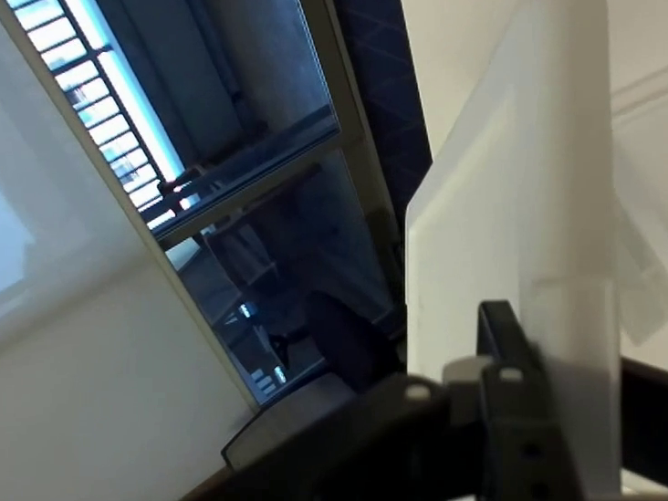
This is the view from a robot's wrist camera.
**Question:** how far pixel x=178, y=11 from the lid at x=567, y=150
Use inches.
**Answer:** 124.8

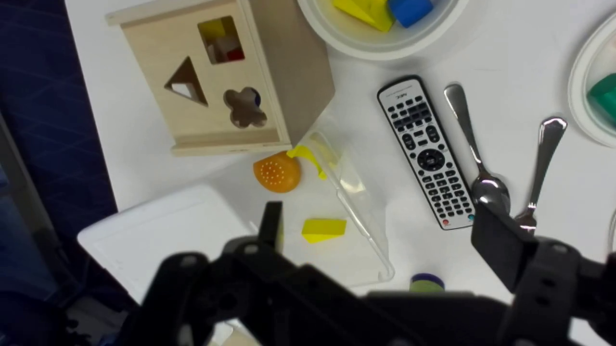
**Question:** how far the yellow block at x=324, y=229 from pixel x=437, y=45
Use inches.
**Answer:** 11.6

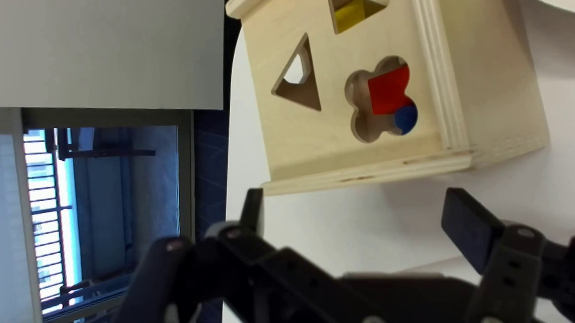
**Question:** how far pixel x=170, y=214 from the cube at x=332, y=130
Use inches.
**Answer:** 97.8

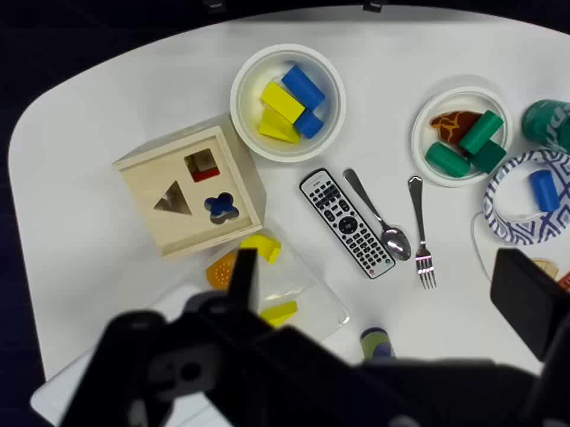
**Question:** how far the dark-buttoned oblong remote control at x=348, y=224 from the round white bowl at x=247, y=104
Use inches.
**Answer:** 9.5

